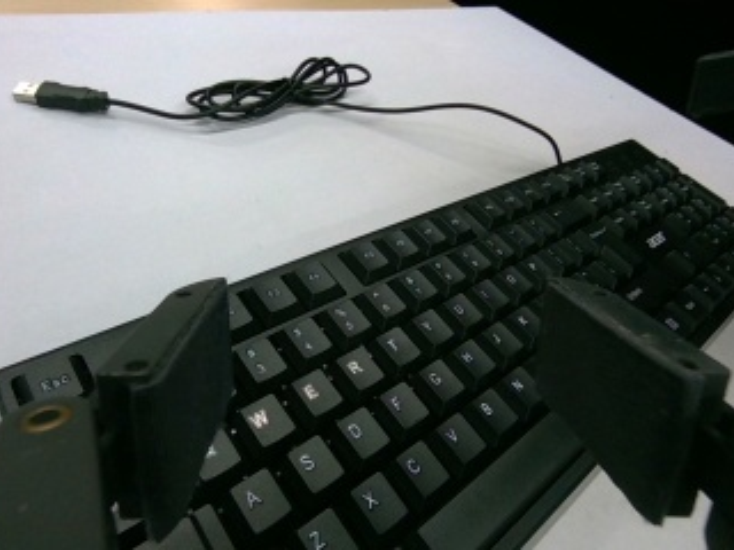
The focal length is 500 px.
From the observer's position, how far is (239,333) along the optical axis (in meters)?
0.17

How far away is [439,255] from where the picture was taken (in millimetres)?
232

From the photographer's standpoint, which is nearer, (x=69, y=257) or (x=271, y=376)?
(x=271, y=376)

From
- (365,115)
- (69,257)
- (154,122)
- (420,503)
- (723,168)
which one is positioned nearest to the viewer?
(420,503)

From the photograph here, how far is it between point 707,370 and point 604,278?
0.653 feet

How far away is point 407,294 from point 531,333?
54mm

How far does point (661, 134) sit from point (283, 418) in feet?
1.54

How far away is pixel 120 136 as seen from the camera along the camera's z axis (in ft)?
0.84

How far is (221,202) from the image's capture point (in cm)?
24.4

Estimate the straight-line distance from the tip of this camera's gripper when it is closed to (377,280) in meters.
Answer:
0.10

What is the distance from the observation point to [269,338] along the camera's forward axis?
17.1cm

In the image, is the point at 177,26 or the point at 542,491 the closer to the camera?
the point at 542,491

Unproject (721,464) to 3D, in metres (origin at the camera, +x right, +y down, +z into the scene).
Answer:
(0.045, 0.024, 0.065)

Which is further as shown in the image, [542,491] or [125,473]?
[542,491]

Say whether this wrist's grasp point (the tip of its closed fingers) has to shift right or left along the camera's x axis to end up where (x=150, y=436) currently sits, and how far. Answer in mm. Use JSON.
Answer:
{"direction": "left", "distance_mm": 34}

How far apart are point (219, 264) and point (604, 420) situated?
171 mm

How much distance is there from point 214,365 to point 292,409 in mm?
70

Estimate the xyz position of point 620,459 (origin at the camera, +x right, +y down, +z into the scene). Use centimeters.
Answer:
(3.9, 2.9, 7.9)

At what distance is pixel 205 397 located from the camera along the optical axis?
0.09 metres

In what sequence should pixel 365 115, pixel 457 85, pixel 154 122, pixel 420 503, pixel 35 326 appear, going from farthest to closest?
pixel 457 85 → pixel 365 115 → pixel 154 122 → pixel 35 326 → pixel 420 503

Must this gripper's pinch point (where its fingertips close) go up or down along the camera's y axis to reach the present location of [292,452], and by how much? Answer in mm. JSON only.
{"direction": "down", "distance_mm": 45}

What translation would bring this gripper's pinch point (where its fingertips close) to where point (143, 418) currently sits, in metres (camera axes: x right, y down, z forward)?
(-0.035, 0.012, -0.049)

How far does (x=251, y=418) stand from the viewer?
14.9 cm

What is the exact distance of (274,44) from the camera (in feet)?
1.26

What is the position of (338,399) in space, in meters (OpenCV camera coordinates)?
(-0.010, 0.041, 0.162)

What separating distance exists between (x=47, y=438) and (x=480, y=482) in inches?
5.22

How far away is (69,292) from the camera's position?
0.18m
